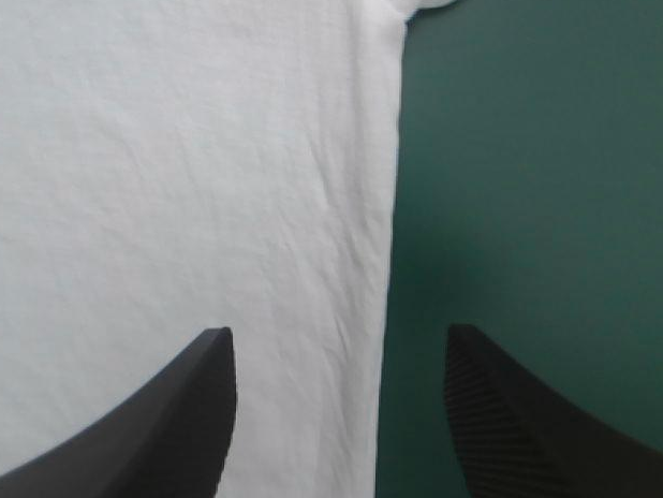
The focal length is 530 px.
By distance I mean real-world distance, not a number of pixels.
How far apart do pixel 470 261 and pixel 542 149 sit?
48 mm

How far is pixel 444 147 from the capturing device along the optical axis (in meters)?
0.196

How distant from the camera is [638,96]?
0.188m

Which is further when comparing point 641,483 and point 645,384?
point 645,384

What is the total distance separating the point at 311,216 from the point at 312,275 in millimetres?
23

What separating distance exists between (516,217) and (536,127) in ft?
0.110

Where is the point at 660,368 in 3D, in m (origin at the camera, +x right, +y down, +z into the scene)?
(0.120, 0.043, 0.198)

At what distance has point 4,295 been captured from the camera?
21.2cm

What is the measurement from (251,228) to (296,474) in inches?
3.89

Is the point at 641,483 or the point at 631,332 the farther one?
the point at 631,332

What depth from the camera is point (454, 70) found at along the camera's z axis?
19.2 cm

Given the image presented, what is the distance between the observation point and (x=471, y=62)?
0.192m

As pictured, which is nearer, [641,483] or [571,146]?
[641,483]

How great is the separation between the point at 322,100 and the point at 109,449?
149 mm

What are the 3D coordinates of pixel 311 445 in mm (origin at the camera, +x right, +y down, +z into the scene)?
(-8, 77, 212)

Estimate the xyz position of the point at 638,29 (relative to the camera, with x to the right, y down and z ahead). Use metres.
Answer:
(0.108, -0.077, 0.186)

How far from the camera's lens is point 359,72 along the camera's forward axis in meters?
0.191

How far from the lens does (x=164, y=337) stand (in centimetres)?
20.7

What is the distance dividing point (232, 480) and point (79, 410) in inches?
2.59

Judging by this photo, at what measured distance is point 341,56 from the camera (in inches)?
7.61

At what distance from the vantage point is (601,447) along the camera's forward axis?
0.241 feet
